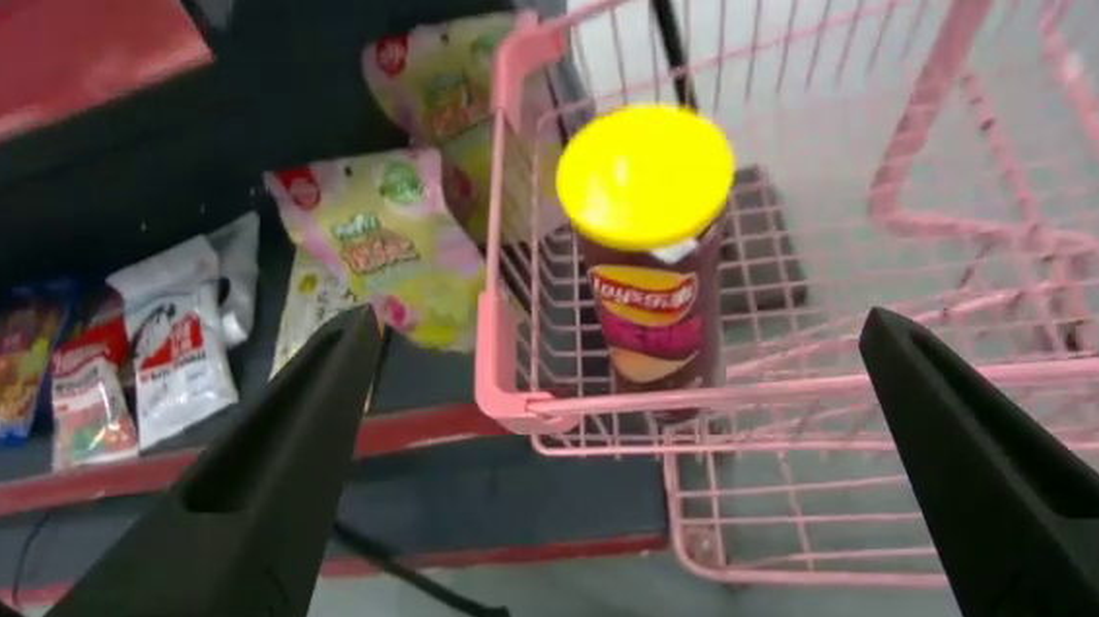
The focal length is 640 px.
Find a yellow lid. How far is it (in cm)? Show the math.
Pixel: (645, 165)
Edges: (558, 177), (732, 177)
Size in the image = 732 − 558 = 174 px
Real size ≈ 6.9 cm
Depth = focal length × real size ÷ size in the image = 640 × 6.9 ÷ 174 = 25.4 cm
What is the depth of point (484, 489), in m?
0.991
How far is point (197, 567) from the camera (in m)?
0.067
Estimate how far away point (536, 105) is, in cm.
48.9
